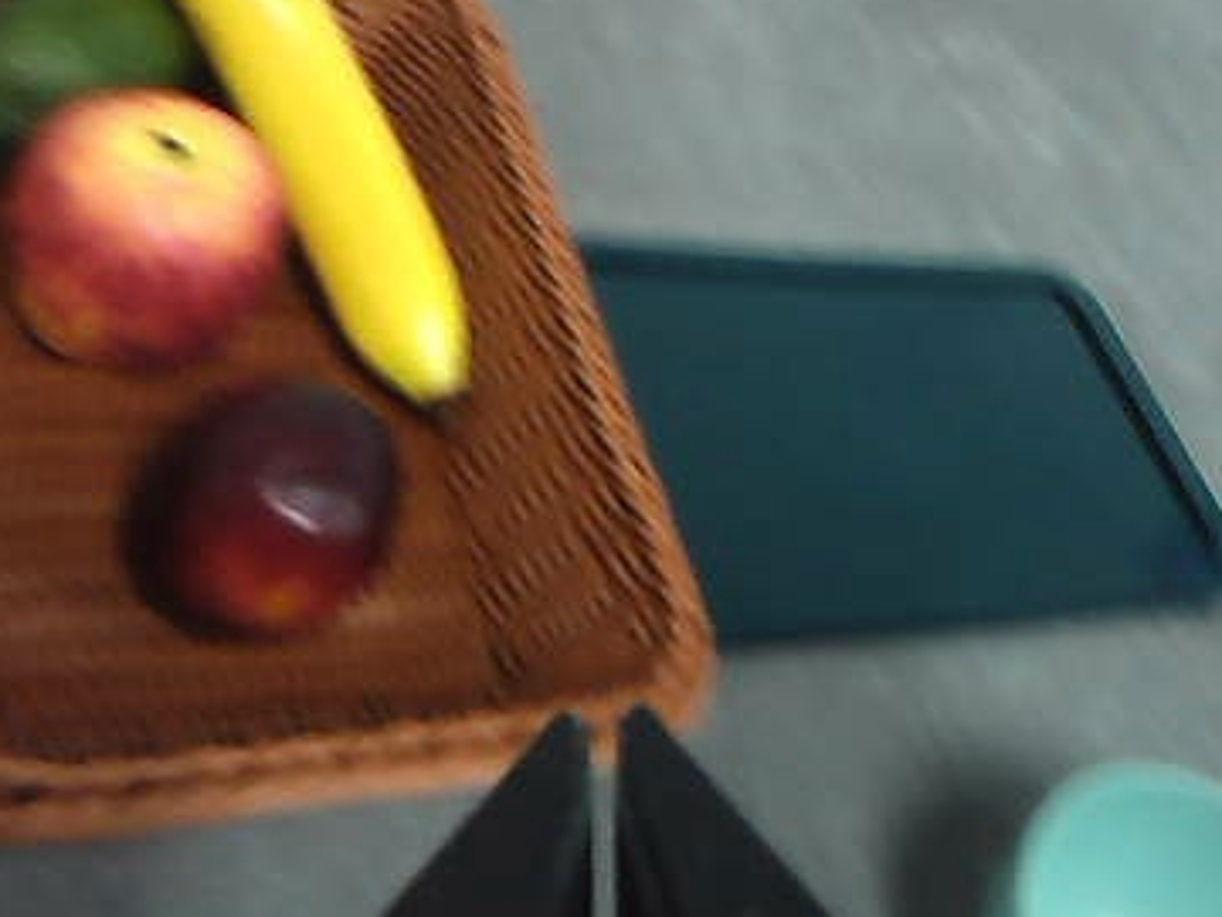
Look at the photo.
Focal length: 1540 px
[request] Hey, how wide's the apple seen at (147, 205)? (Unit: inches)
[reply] I'd put it at 2.7 inches.
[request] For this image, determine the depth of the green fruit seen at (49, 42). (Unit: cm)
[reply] I'd say 41.7 centimeters.
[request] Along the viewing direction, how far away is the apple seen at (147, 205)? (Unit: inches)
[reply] Roughly 14.9 inches.
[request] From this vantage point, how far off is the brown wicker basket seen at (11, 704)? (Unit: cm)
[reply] Looks like 35.6 centimeters.
